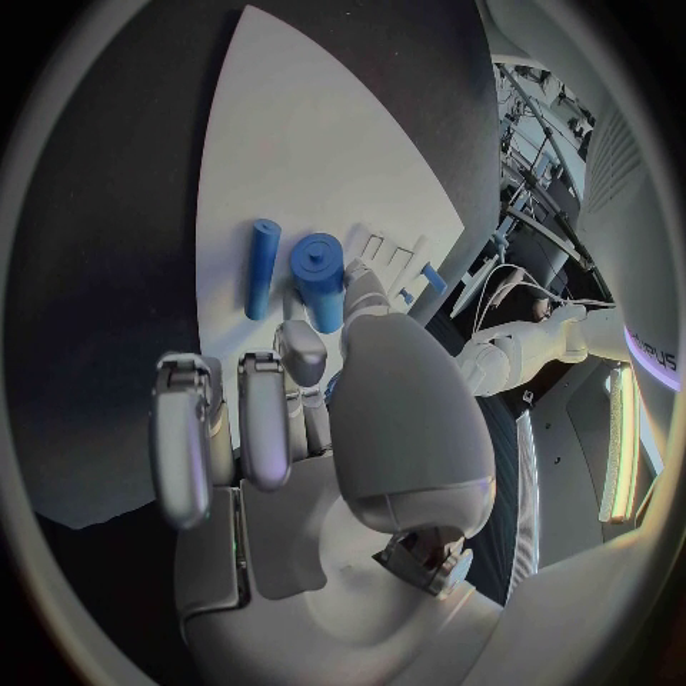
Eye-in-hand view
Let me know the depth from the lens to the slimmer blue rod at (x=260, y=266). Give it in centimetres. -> 9.4
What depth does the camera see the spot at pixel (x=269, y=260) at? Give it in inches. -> 3.7
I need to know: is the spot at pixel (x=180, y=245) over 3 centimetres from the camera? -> Yes
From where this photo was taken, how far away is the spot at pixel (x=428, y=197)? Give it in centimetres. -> 16.6
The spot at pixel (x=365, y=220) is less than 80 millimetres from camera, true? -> No
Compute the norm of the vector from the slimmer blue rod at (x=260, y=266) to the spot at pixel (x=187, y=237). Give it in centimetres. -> 4.1
